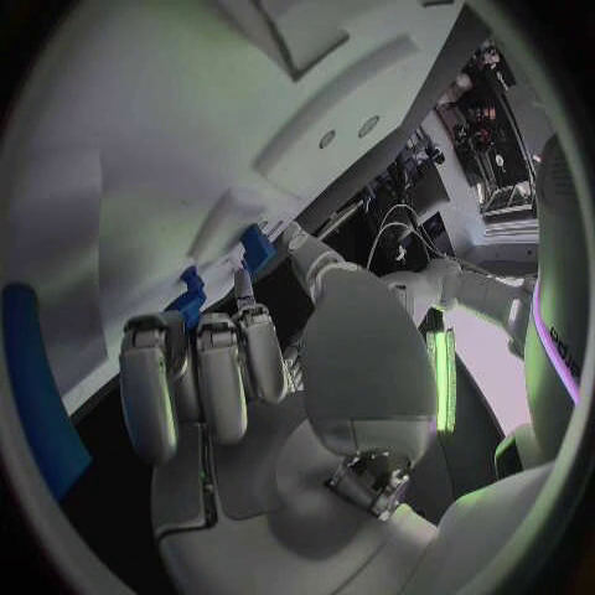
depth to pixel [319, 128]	7 centimetres
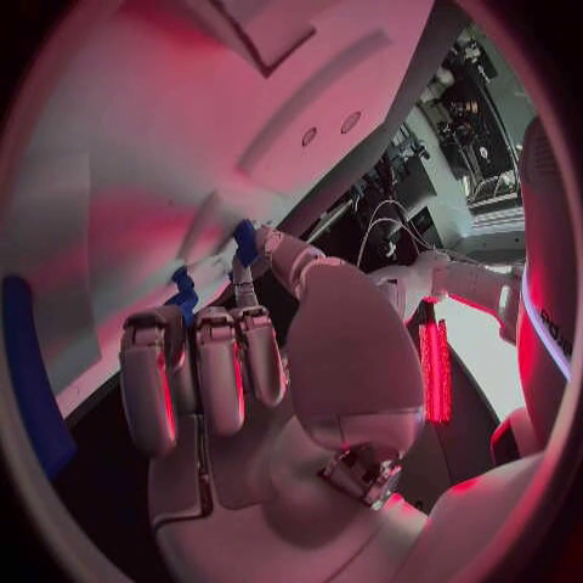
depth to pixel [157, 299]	12 centimetres
